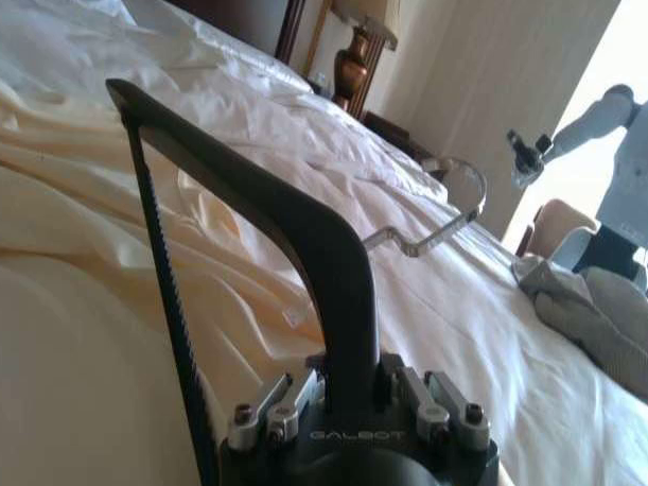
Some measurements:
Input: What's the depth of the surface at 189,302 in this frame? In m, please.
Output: Approximately 0.26 m
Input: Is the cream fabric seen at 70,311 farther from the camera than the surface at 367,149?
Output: No
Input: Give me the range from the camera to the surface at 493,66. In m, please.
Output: Approximately 2.98 m
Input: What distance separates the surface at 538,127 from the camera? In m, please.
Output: Approximately 2.78 m
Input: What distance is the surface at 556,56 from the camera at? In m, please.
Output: Approximately 2.72 m
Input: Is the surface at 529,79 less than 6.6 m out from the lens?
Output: Yes
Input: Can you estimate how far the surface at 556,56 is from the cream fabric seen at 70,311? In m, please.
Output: Approximately 3.41 m
